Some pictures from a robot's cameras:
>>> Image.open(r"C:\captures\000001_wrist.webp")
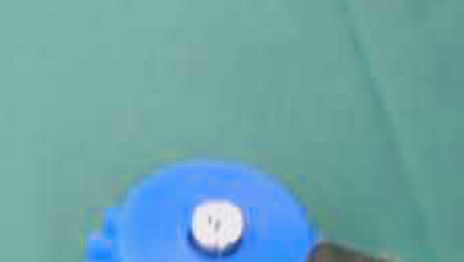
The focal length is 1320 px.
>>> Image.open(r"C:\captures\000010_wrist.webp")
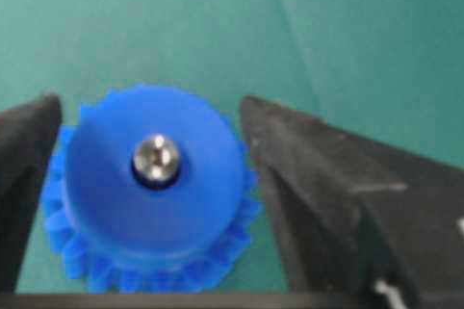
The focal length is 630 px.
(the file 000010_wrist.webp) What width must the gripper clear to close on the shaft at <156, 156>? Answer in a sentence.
Edge to edge, the shaft at <156, 156> spans 1.4 centimetres.

